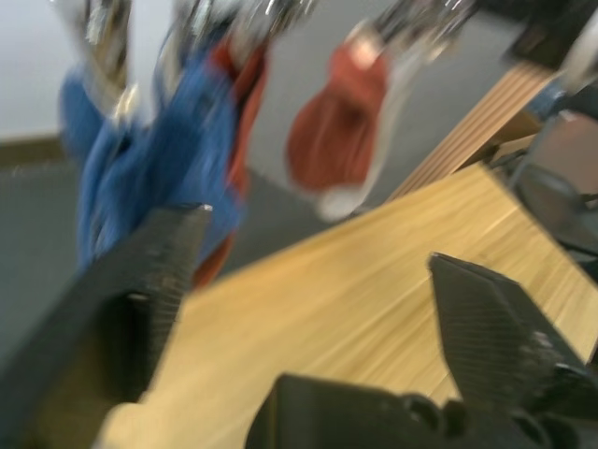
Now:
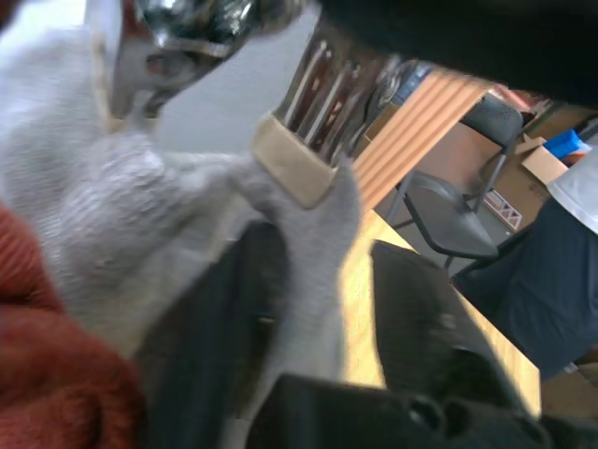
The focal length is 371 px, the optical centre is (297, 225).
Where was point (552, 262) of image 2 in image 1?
out of view
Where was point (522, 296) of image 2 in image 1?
out of view
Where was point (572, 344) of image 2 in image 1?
out of view
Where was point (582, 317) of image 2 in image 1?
out of view
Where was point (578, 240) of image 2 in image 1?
out of view
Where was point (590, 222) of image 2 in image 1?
out of view
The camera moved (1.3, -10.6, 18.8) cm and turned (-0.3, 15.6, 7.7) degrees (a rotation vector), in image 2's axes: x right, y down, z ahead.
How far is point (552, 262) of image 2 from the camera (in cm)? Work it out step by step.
In image 1: out of view, so can't triangulate
Depth ≈ 70.9 cm
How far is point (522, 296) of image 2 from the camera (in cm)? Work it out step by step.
In image 1: out of view, so can't triangulate
Depth ≈ 74.8 cm
